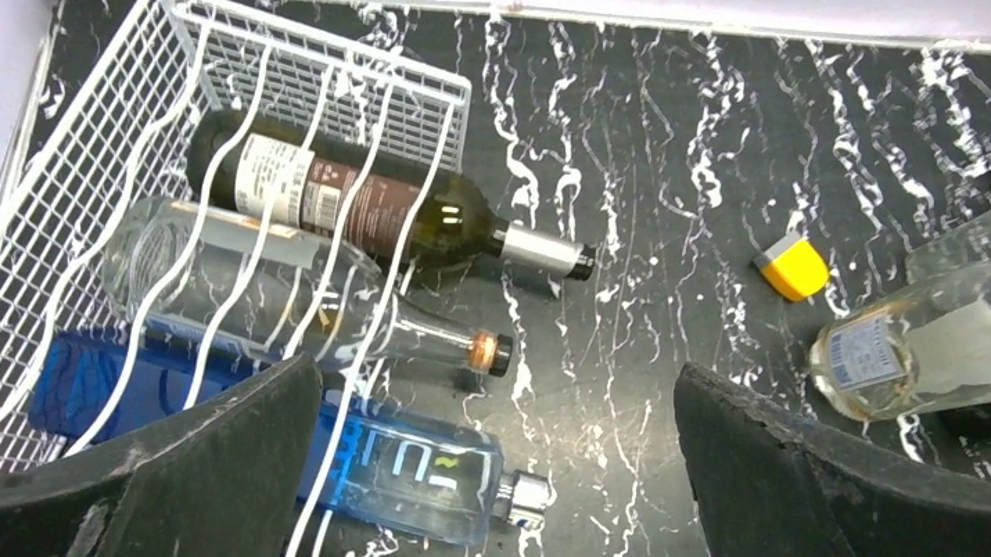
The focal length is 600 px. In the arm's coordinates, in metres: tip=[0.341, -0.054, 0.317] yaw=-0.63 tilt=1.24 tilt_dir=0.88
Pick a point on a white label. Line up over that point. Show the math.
White label: at (865, 365)
Going straight down, the gripper lands at: (430, 463)
Gap right in the picture ≈ 0.307 m
Gap up in the picture ≈ 0.066 m
Picture right, in the arm's axes = (cos(yaw), sin(yaw)) = (cos(-0.63), sin(-0.63)) = (0.808, -0.589)
Picture up, in the arm's axes = (-sin(yaw), cos(yaw)) = (0.589, 0.808)
Move = gap right × picture right + gap up × picture up = 0.307 × (0.808, -0.589) + 0.066 × (0.589, 0.808) = (0.287, -0.127) m
Target = tip + move = (0.341, -0.054) + (0.287, -0.127) = (0.628, -0.181) m
Distance to move = √(0.287² + (-0.127)²) = 0.314 m
Already lined up (within 0.02 m)? 0.314 ≥ 0.02, so no
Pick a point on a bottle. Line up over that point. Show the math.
Bottle: at (458, 230)
Going straight down, the gripper lands at: (430, 463)
Gap right in the picture ≈ 0.010 m
Gap up in the picture ≈ 0.156 m
Picture right, in the arm's axes = (cos(yaw), sin(yaw)) = (cos(-0.63), sin(-0.63)) = (0.808, -0.589)
Picture up, in the arm's axes = (-sin(yaw), cos(yaw)) = (0.589, 0.808)
Move = gap right × picture right + gap up × picture up = 0.010 × (0.808, -0.589) + 0.156 × (0.589, 0.808) = (0.100, 0.120) m
Target = tip + move = (0.341, -0.054) + (0.100, 0.120) = (0.441, 0.066) m
Distance to move = √(0.100² + 0.120²) = 0.156 m
Already lined up (within 0.02 m)? 0.156 ≥ 0.02, so no
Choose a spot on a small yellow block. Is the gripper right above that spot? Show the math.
Small yellow block: at (792, 265)
Going straight down, the gripper lands at: (430, 463)
Gap right in the picture ≈ 0.293 m
Gap up in the picture ≈ 0.162 m
Picture right, in the arm's axes = (cos(yaw), sin(yaw)) = (cos(-0.63), sin(-0.63)) = (0.808, -0.589)
Picture up, in the arm's axes = (-sin(yaw), cos(yaw)) = (0.589, 0.808)
Move = gap right × picture right + gap up × picture up = 0.293 × (0.808, -0.589) + 0.162 × (0.589, 0.808) = (0.332, -0.042) m
Target = tip + move = (0.341, -0.054) + (0.332, -0.042) = (0.673, -0.096) m
Distance to move = √(0.332² + (-0.042)²) = 0.335 m
Lined up (within 0.02 m)? 0.335 ≥ 0.02, so no
